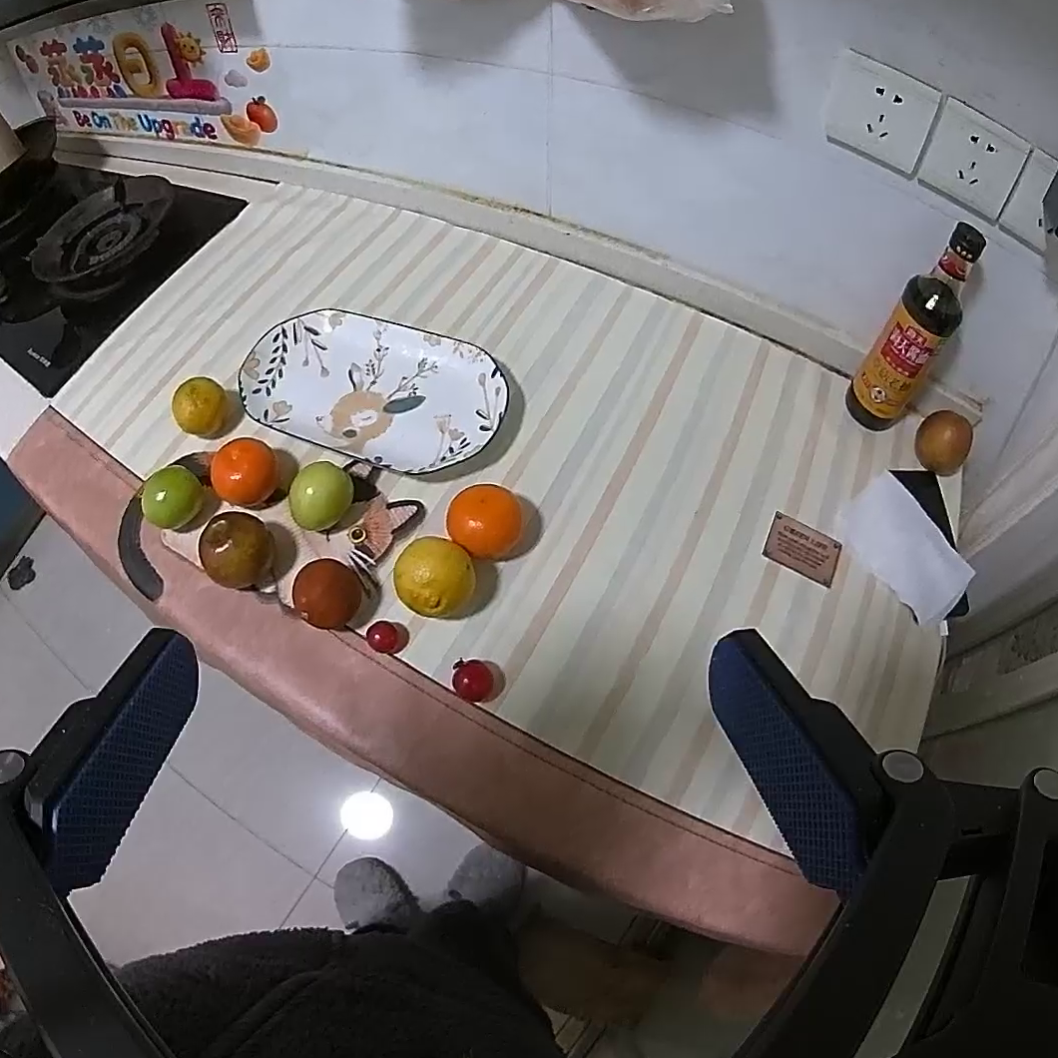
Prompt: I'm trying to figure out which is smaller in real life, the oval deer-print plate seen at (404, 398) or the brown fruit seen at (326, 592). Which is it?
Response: The brown fruit.

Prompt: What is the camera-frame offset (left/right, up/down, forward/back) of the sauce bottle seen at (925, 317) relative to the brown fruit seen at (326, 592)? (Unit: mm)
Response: Right by 511mm, up by 226mm, back by 47mm.

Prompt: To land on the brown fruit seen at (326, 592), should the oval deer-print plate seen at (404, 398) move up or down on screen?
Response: Down.

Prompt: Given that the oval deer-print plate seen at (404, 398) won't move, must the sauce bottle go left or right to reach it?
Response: Left.

